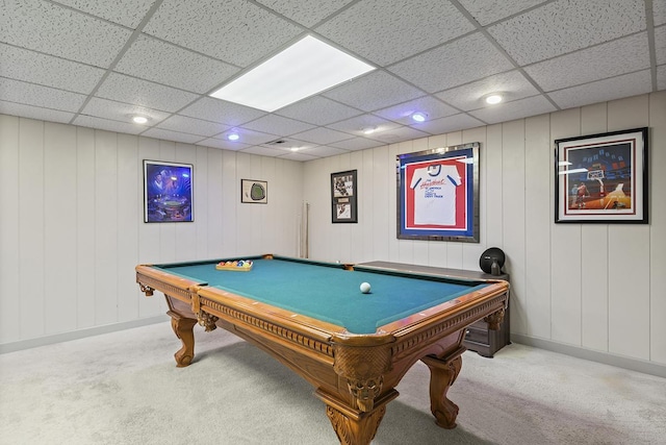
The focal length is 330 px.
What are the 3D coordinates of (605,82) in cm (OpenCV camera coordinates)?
(205, -105, 252)

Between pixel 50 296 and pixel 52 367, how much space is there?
965 mm

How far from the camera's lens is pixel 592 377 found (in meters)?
2.72

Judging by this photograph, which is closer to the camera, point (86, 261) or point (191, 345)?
point (191, 345)

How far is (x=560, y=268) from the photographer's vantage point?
10.6ft

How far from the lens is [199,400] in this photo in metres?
2.37

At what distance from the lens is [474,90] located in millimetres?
2666

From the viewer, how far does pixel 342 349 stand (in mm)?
1213

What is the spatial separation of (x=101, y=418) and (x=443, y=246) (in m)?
3.54

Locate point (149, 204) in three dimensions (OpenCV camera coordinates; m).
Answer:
(-2.33, -0.22, 4.23)

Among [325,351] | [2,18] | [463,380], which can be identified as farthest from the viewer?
[463,380]

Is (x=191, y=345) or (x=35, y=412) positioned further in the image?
(x=191, y=345)

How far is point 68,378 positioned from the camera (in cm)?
271

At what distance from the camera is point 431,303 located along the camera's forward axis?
1.71 metres

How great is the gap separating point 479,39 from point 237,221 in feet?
13.4

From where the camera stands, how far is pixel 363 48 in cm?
202

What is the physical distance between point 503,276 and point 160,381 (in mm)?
3293

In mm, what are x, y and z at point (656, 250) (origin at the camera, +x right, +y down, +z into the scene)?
(2665, 232, 2754)

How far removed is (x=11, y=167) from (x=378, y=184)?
4118 mm

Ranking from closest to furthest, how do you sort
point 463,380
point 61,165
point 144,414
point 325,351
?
point 325,351, point 144,414, point 463,380, point 61,165

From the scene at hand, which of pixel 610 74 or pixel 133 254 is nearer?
pixel 610 74

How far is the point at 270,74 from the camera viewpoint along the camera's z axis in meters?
2.47

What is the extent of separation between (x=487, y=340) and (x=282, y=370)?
6.28 feet
